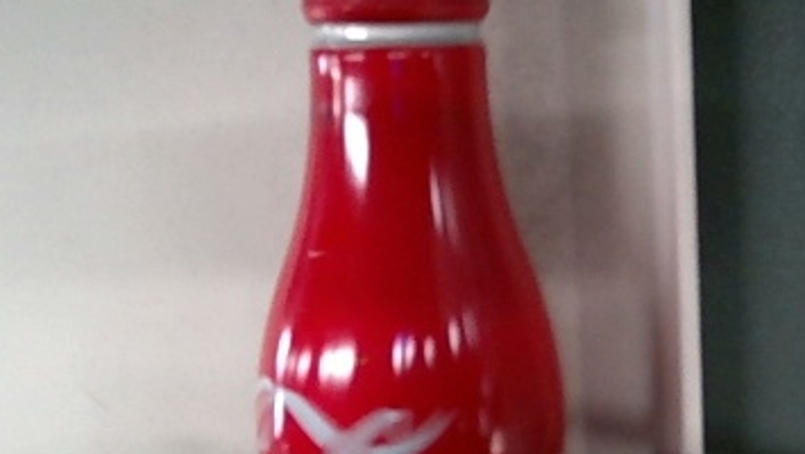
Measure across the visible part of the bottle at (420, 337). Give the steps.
Actual size ≈ 4.8 cm
Opposite edges: (266, 337), (552, 337)
Size in pixels = 552 - 266 = 286 px
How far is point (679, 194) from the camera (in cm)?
16.3
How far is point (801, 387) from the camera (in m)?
0.17
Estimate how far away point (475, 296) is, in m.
0.14
